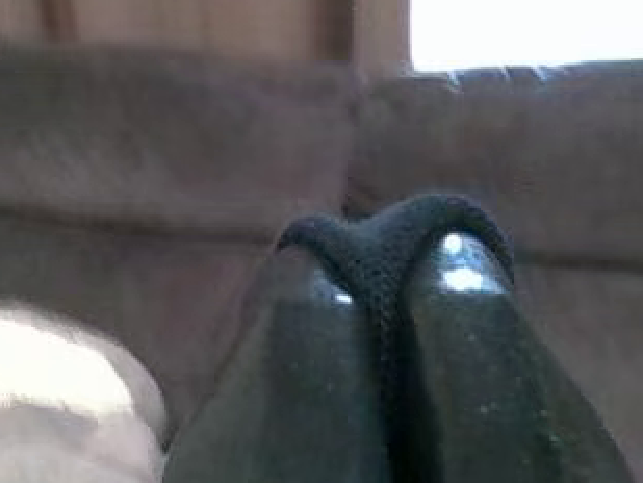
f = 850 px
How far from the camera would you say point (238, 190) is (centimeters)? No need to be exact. about 99 cm
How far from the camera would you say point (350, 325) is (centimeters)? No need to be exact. about 7 cm
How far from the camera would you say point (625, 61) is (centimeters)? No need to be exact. about 95 cm
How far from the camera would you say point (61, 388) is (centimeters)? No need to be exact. about 81 cm
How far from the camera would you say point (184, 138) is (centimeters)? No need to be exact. about 101 cm
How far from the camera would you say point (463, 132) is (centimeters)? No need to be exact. about 95 cm
